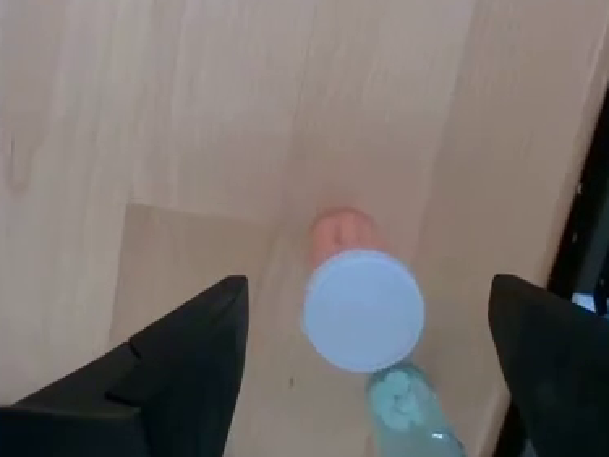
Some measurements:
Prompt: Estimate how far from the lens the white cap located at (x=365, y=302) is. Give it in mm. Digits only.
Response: 109

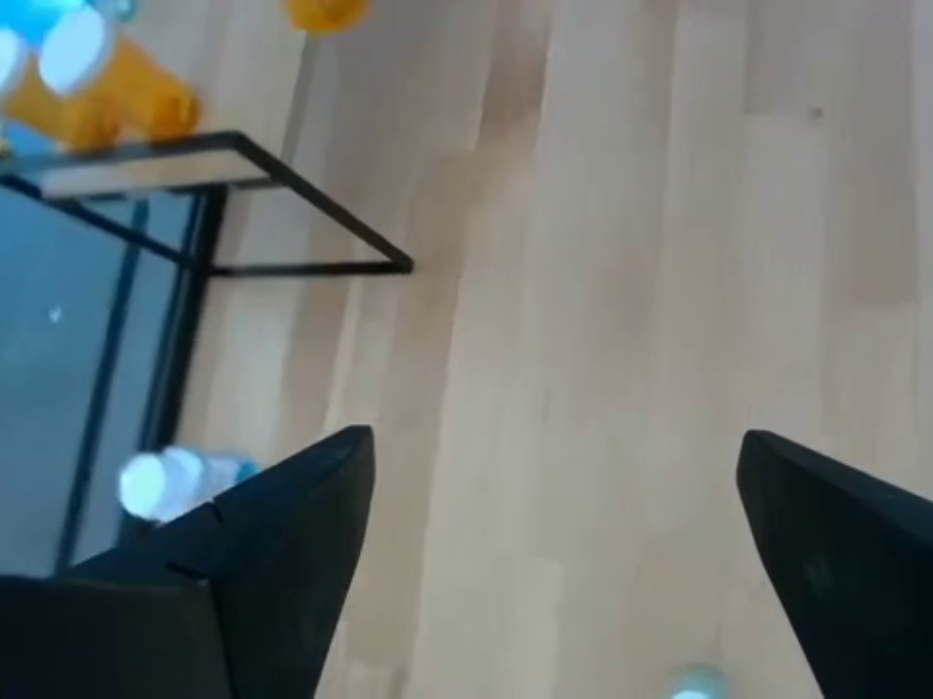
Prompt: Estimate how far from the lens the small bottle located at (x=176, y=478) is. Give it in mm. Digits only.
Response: 416

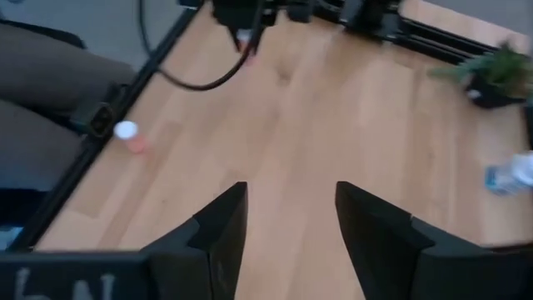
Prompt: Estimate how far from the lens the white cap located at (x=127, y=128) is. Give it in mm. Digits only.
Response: 368

